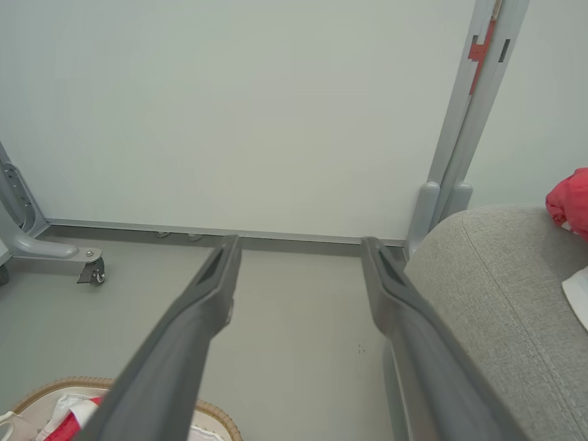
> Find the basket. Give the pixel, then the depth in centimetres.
(x=63, y=386), 36.9cm
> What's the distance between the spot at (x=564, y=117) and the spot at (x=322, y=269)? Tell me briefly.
About 56.8cm apart.
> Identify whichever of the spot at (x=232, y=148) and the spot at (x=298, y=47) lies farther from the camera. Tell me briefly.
The spot at (x=232, y=148) is further.
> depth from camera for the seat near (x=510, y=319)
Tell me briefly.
Close to 25.4cm.
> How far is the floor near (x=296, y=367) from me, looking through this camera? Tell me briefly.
Depth: 54.6cm.
